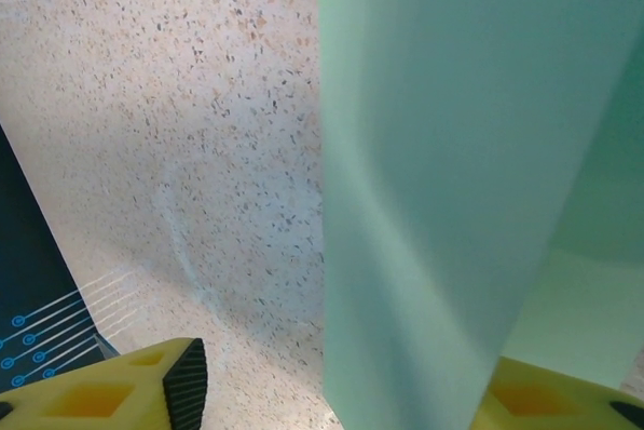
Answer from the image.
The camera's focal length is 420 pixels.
side shift to align with the green paper @ column 475, row 53 (centimetres; count right as positive)	3.8
remaining TCP advance to the green paper @ column 475, row 53 (centimetres)	3.1
wrist-cam vertical offset from the gripper's centerline to the green paper @ column 475, row 53 (centimetres; positive means up)	6.0
